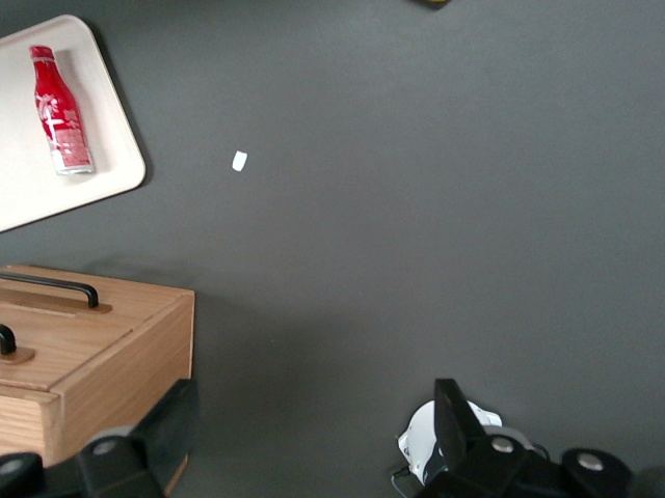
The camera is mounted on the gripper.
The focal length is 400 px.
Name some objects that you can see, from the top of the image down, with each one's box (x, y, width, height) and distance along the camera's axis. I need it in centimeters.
1. white tray: [0, 16, 145, 215]; 66.6 cm
2. red bottle: [29, 46, 66, 128]; 59.1 cm
3. small white eraser: [233, 150, 14, 21]; 63.3 cm
4. wooden box: [0, 267, 194, 199]; 42.9 cm

